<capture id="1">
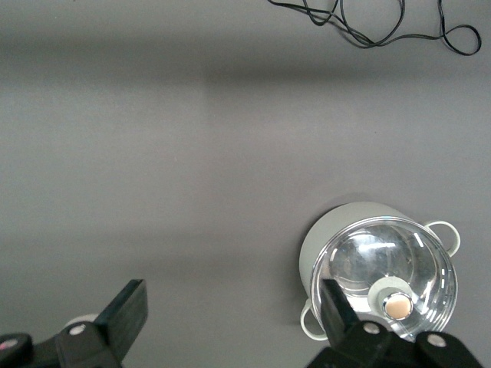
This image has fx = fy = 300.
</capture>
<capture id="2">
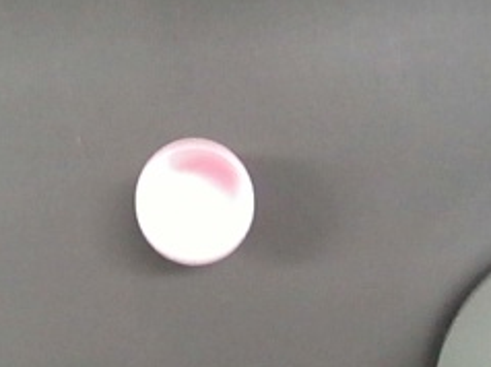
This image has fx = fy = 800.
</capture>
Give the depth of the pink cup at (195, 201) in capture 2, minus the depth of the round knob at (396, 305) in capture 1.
10.5 cm
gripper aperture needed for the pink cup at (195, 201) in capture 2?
7.8 cm
